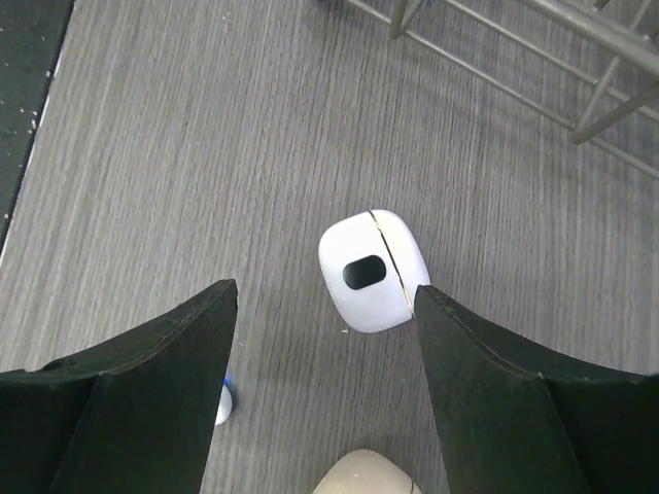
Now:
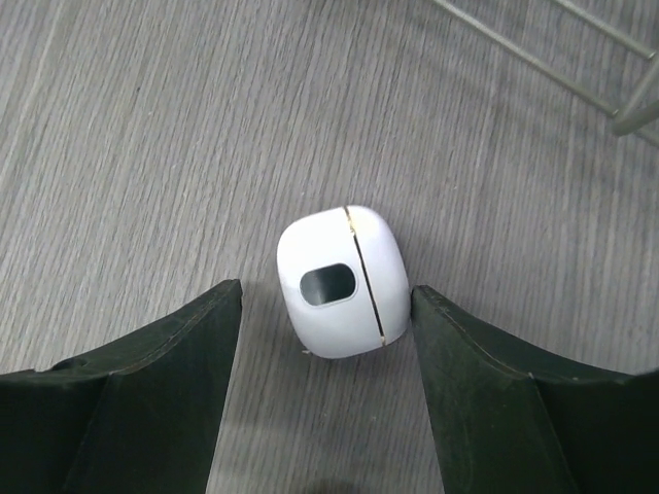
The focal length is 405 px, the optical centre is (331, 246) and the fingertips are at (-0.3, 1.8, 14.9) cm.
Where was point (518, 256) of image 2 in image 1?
[507, 242]
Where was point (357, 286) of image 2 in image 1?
[387, 273]
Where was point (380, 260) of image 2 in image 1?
[404, 251]
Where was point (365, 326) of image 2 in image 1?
[394, 305]
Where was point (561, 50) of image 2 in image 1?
[528, 76]
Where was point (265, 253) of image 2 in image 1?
[304, 253]
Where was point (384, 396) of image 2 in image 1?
[410, 362]
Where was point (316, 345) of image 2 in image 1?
[355, 322]
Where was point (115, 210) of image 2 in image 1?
[175, 226]
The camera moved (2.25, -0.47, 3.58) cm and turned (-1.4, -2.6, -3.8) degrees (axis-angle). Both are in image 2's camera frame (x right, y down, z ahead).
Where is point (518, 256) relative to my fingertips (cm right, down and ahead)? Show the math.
Match in image 1: (507, 242)
Lens distortion: small
Without the rotation = (507, 242) rotated by (1.4, 2.6, 3.8) degrees = (530, 244)
Shift in x = 530 - 518 = 12 px
Pixels from centre = 530 - 331 = 199 px
Depth = (focal length × move right - pixels from centre × move ahead) / shift = (405 × 2.25 - 199 × 3.58) / 12 = (911.25 - 712.42) / 12 = 198.83 / 12 = 16.6 cm
Right of the camera = (x - centre x) × depth / focal length = (518 - 331) × 16.6 / 405 = 7.7 cm
Down from the camera = (y - centre y) × depth / focal length = (256 - 246) × 16.6 / 405 = 0.4 cm
Offset = (right, down, depth) - fingertips = (7.7, 0.4, 16.6) - (-0.3, 1.8, 14.9) = (8.0, -1.4, 1.7) cm
Between the fingers? no
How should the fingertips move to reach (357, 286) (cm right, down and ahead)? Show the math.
Match in image 1: (387, 273)
Lens distortion: small
Without the rotation = (387, 273) rotated by (1.4, 2.6, 3.8) degrees = (404, 268)
Shift in x = 404 - 357 = 47 px
Pixels from centre = 404 - 331 = 73 px
Depth = (focal length × move right - pixels from centre × move ahead) / shift = (405 × 2.25 - 73 × 3.58) / 47 = (911.25 - 261.34) / 47 = 649.91 / 47 = 13.8 cm
Right of the camera = (x - centre x) × depth / focal length = (357 - 331) × 13.8 / 405 = 0.9 cm
Down from the camera = (y - centre y) × depth / focal length = (286 - 246) × 13.8 / 405 = 1.4 cm
Offset = (right, down, depth) - fingertips = (0.9, 1.4, 13.8) - (-0.3, 1.8, 14.9) = (1.2, -0.4, -1.1) cm
Between the fingers? maybe
